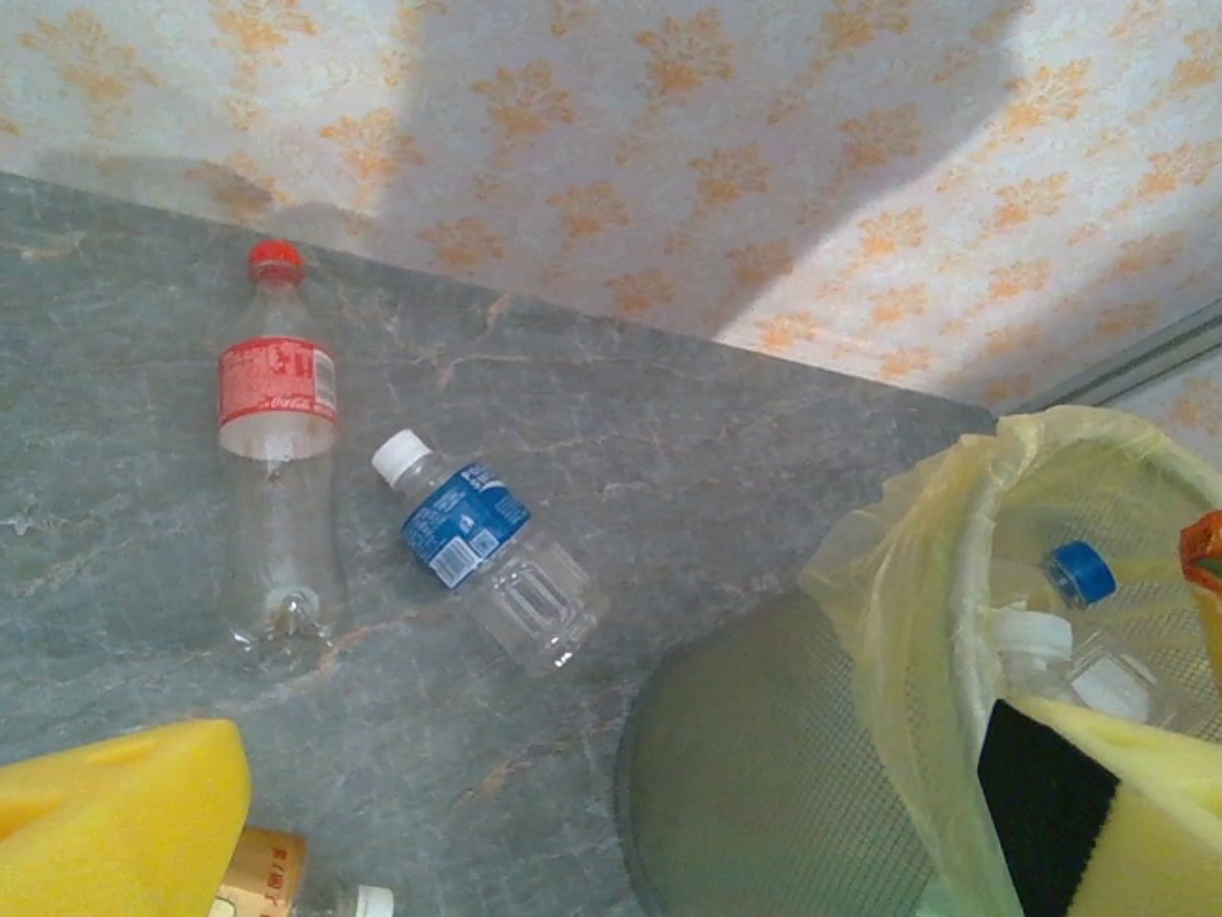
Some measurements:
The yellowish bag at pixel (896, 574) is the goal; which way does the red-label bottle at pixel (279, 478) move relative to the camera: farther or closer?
Closer
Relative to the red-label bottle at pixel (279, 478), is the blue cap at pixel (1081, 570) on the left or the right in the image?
Right
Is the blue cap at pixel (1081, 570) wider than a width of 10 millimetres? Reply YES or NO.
YES
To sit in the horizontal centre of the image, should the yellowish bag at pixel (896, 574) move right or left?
Left
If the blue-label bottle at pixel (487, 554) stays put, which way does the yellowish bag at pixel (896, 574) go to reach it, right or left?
Left
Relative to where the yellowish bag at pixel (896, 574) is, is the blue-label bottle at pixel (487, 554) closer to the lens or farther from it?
Farther
